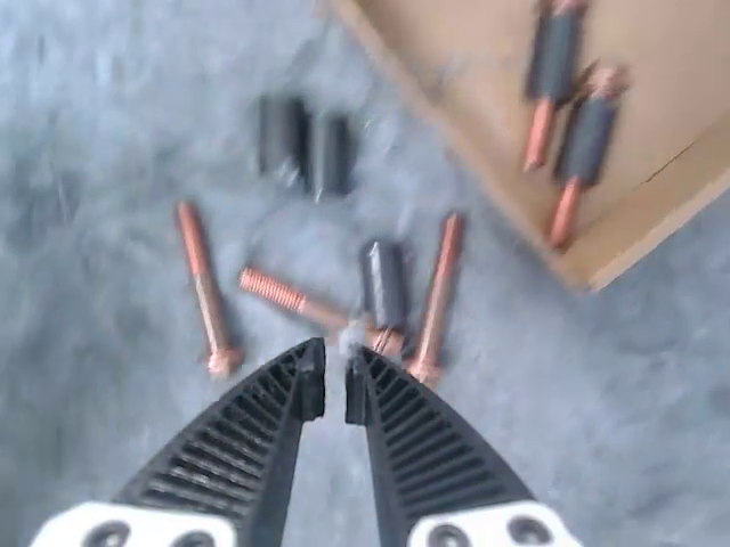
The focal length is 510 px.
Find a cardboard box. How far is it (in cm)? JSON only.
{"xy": [457, 54], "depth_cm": 22.9}
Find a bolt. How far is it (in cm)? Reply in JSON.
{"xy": [224, 359], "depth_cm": 23.6}
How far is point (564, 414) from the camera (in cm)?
23.9
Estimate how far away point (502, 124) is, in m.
0.233
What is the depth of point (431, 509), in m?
0.082
